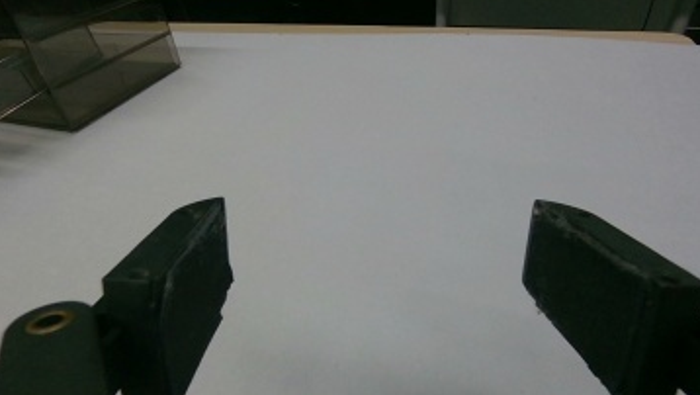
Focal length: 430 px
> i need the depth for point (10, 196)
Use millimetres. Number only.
254
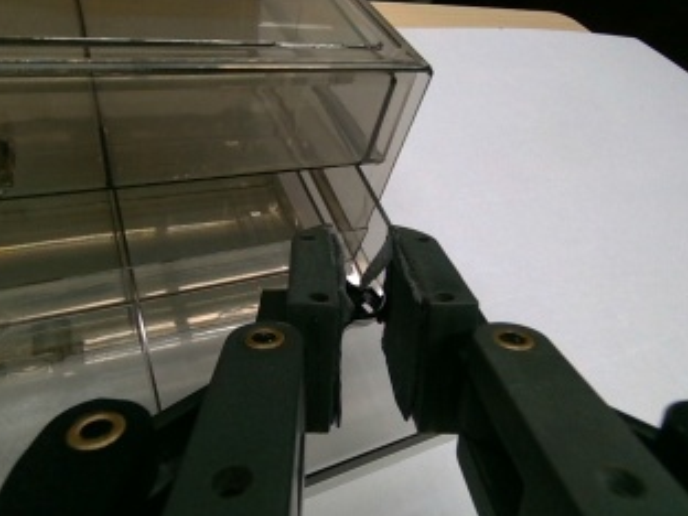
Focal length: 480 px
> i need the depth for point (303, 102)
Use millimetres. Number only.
118
